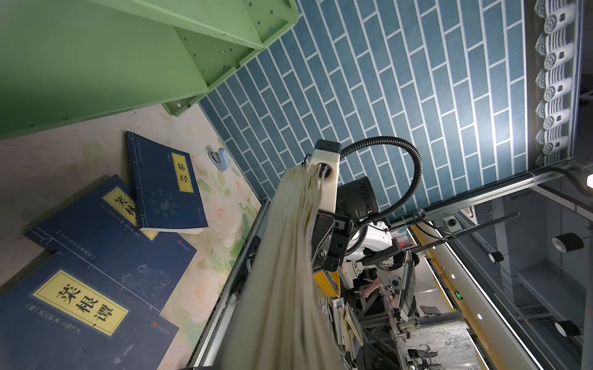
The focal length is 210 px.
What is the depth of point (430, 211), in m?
0.740
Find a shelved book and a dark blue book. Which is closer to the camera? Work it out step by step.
Shelved book: at (75, 321), depth ~ 24.0 cm
Dark blue book: at (165, 185), depth ~ 41.0 cm
Compare the depths: 24.0 < 41.0
Closer: shelved book
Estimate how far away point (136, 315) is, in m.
0.292
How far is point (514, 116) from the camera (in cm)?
59.2
